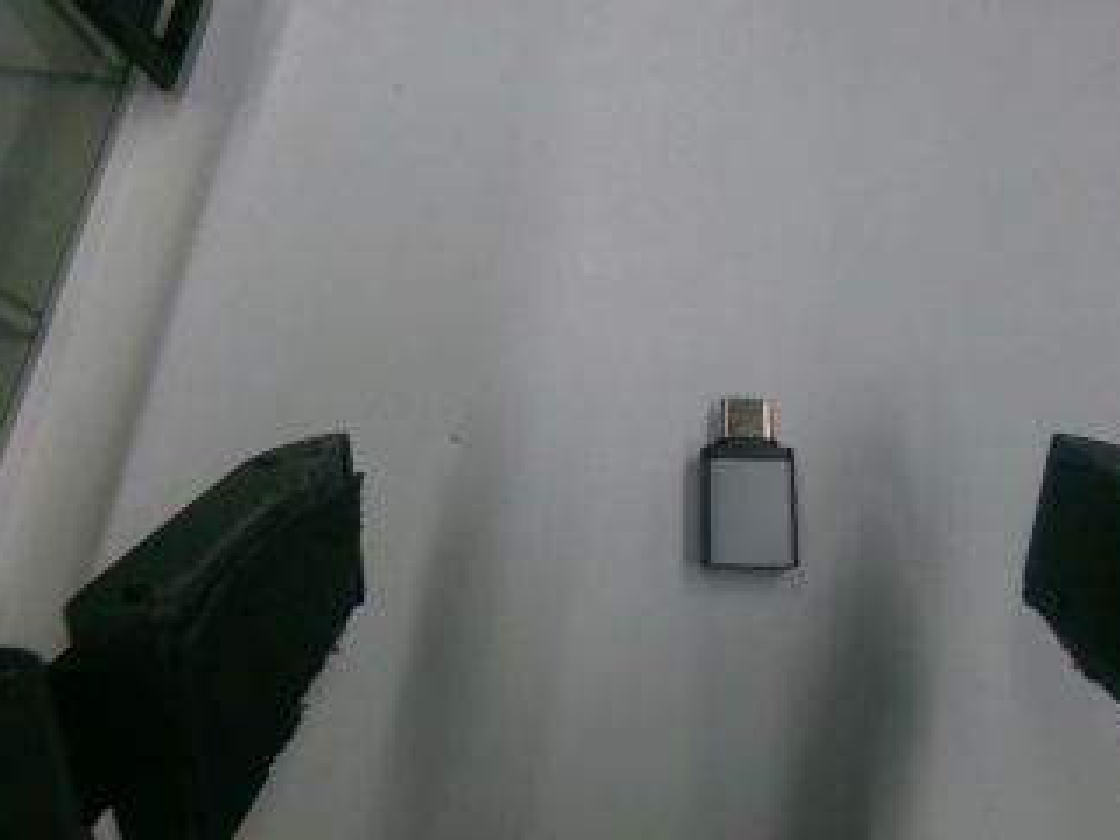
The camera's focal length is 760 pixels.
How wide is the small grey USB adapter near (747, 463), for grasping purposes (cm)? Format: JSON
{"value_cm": 1.4}
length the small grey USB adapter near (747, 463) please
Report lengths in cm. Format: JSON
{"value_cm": 2.8}
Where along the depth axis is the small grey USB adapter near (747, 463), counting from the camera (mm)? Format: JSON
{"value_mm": 116}
